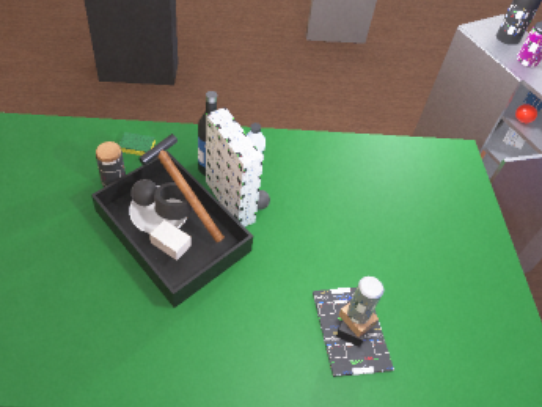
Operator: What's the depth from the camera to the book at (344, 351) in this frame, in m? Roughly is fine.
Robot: That's 1.3 m.
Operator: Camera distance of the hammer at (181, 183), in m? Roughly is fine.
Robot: 1.4 m from the camera.
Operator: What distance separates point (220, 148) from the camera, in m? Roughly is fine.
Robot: It's roughly 1.4 m from the lens.
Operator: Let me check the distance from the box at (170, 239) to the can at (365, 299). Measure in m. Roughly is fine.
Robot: Estimated: 0.5 m.
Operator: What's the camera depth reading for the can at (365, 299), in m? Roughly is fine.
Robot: The depth is 1.2 m.
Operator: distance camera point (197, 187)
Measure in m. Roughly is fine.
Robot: Looks like 1.5 m.
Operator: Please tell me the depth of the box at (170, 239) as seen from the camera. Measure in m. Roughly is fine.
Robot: It's roughly 1.4 m from the lens.
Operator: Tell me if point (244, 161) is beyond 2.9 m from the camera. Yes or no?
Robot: No
